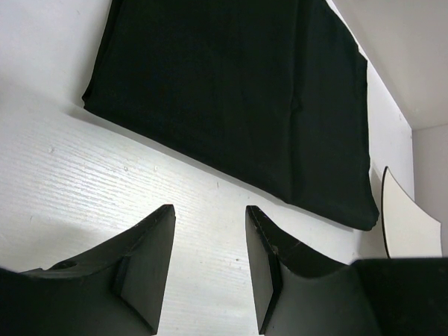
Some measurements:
Q1. The black cloth placemat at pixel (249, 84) closer than 0.1m to the fingertips?
A1. No

